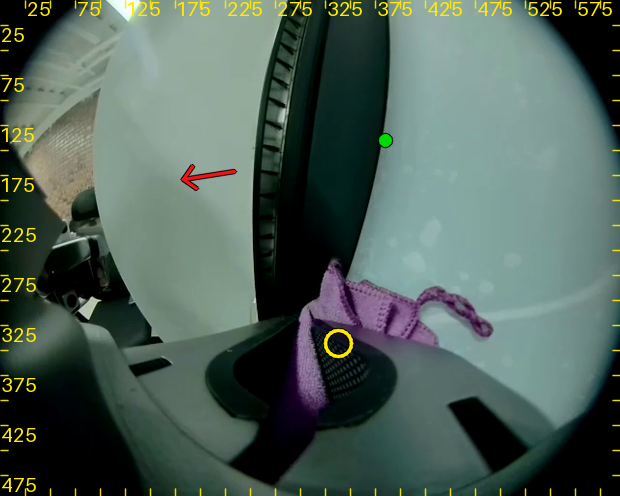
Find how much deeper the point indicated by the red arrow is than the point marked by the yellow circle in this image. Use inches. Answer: 3.8
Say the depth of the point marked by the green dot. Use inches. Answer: 2.8
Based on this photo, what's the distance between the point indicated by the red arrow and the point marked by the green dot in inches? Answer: 9.2
